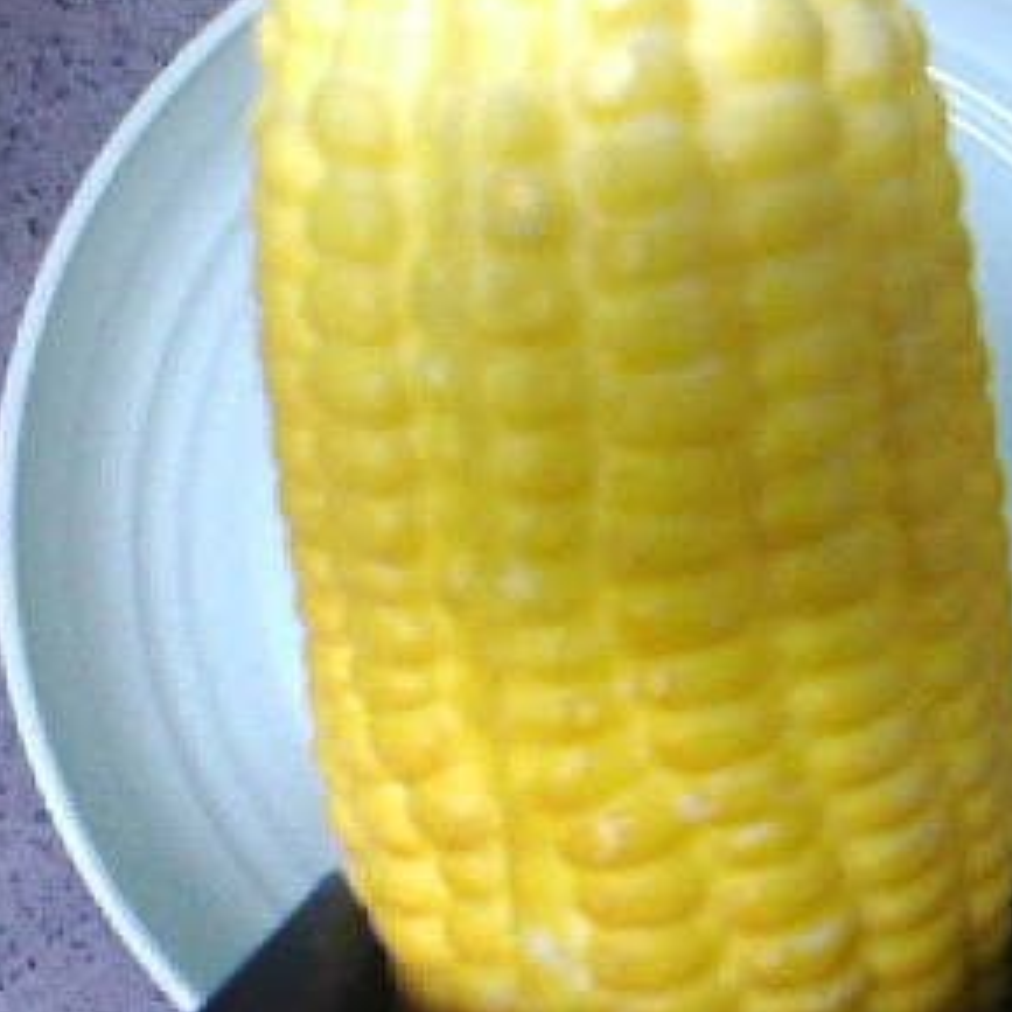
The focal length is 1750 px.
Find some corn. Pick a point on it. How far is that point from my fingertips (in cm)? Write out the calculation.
Where the fingertips would meet: at (710, 1008), depth ≈ 12.0 cm
Corn: at (646, 495), depth ≈ 9.1 cm
Forward = object depth − fingertip depth = 9.1 − 12.0 = -2.9 cm
Right of the fingertips ≈ -0.3 cm
Down from the fingertips ≈ -3.4 cm
Distance = √(forward² + right² + down²) = √((-2.9)² + (-0.3)² + (-3.4)²) = 4.5 cm
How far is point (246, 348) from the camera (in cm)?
26.1
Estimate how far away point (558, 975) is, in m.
0.101
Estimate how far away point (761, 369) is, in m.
0.091
